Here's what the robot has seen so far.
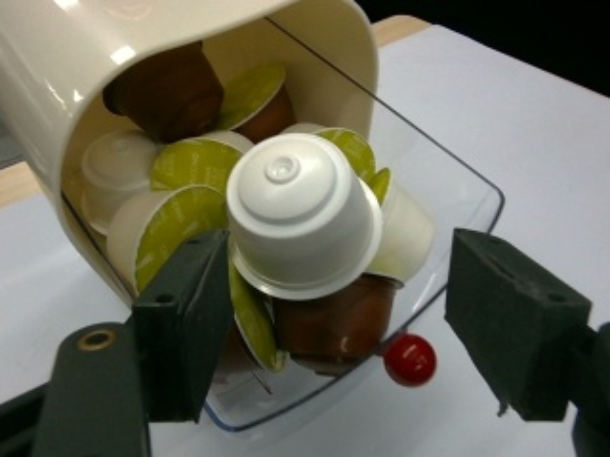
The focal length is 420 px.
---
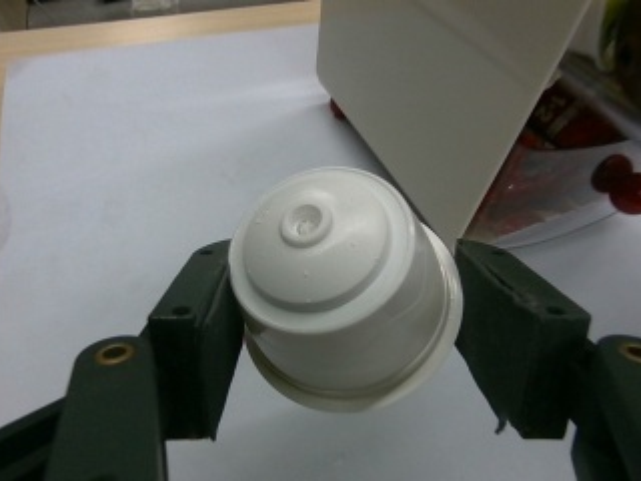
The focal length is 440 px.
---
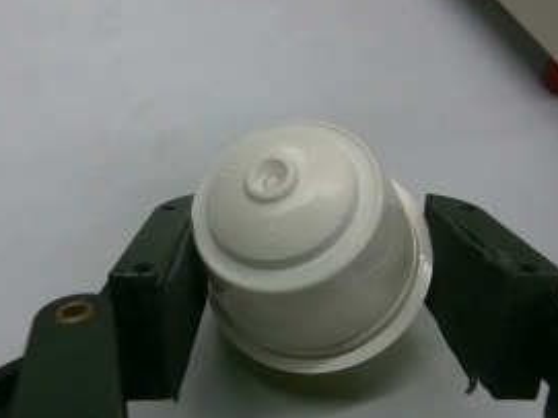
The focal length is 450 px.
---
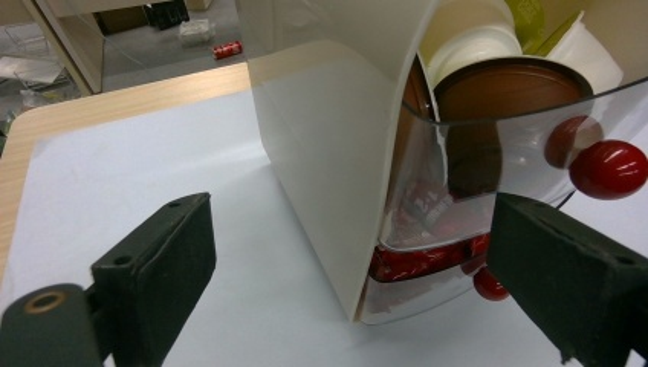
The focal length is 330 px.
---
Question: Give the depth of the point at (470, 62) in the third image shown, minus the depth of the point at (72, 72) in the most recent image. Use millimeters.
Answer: -1187 mm

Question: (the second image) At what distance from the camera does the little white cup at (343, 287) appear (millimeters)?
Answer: approximately 74 mm

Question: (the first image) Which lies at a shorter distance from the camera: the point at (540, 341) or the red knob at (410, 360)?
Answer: the point at (540, 341)

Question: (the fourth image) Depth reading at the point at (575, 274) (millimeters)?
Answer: approximately 66 mm

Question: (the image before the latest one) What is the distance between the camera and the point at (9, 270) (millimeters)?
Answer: approximately 121 mm

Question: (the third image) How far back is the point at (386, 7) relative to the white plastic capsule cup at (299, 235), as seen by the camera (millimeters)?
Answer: approximately 111 mm

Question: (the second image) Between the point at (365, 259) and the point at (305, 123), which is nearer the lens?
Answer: the point at (365, 259)

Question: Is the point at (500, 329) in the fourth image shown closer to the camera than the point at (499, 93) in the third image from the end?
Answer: nope

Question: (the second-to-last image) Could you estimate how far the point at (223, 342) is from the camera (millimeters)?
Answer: approximately 104 mm

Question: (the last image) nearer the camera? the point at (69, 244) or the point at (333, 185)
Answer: the point at (333, 185)

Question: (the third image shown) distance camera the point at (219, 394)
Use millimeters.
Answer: approximately 108 mm

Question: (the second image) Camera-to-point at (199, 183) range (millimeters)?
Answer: approximately 240 mm

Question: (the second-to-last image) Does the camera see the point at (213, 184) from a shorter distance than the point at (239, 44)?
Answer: yep

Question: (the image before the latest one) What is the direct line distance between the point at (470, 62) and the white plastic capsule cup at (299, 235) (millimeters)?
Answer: approximately 133 mm

